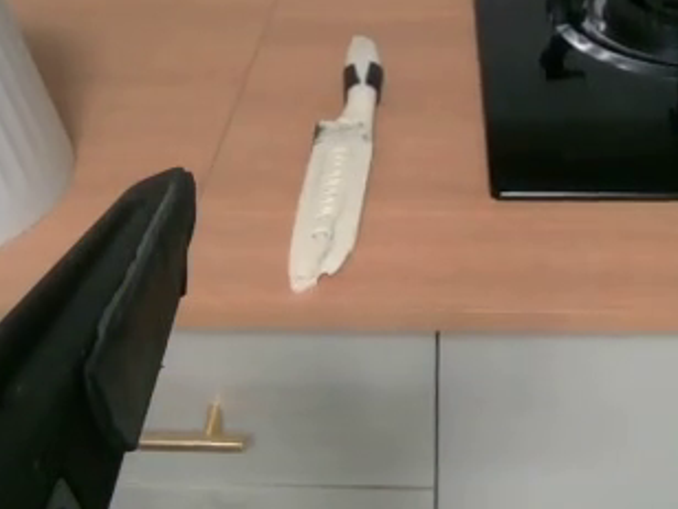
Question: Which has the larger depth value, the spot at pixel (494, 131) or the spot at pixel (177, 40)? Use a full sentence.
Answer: Of the spot at pixel (494, 131) and the spot at pixel (177, 40), the one with the larger depth is the spot at pixel (177, 40).

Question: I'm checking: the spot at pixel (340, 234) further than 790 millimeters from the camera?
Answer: No.

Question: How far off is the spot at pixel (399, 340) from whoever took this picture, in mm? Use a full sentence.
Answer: The spot at pixel (399, 340) has a depth from the camera of 445 millimeters.

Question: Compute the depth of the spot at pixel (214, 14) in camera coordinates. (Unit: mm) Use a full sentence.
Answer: Along the camera's viewing axis, the spot at pixel (214, 14) is 612 millimeters out.

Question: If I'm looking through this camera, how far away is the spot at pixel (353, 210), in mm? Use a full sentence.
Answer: The spot at pixel (353, 210) is at a depth of 431 millimeters.

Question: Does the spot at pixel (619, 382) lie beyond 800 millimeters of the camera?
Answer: No.

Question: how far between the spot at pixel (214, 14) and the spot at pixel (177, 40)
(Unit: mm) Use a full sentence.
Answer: In the real scene, the spot at pixel (214, 14) and the spot at pixel (177, 40) are separated by 48 millimeters, point to point.

